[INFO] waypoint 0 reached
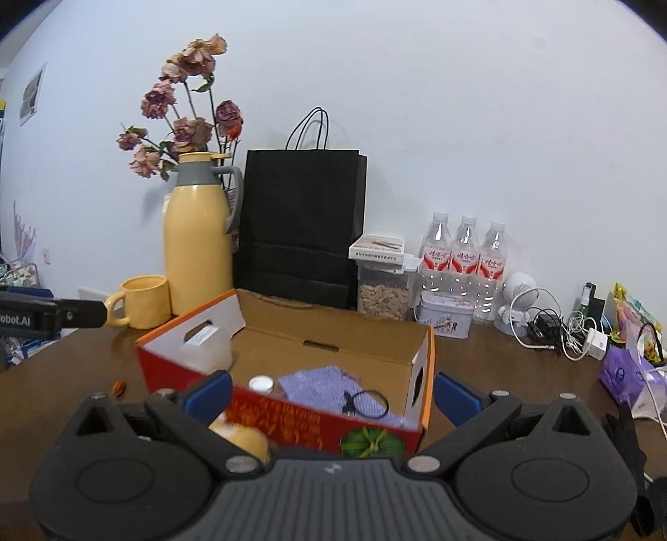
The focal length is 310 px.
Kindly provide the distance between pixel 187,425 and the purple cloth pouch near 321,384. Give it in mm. 322
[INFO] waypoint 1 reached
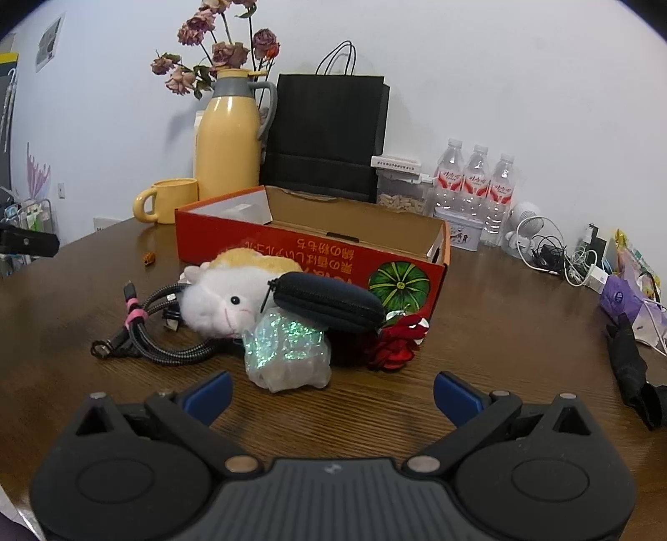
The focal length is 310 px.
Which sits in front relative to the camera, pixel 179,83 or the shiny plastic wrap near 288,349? shiny plastic wrap near 288,349
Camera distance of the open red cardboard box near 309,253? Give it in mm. 308
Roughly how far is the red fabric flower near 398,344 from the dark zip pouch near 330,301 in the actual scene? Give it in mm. 74
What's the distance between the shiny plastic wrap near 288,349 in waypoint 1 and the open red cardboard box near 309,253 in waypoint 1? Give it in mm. 140
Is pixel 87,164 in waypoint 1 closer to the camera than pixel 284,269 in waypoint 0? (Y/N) N
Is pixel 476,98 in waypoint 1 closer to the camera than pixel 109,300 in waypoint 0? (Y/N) N
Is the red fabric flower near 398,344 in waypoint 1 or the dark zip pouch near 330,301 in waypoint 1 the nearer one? dark zip pouch
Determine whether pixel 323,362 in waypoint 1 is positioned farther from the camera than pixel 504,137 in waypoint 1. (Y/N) N
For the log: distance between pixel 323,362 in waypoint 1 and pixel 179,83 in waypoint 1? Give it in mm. 695
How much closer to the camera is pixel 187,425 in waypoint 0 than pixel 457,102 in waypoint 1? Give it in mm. 505
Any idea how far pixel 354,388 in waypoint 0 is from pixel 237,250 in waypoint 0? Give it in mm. 430
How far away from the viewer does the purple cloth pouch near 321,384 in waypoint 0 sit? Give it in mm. 381
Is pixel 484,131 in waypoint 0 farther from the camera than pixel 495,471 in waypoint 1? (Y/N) Y
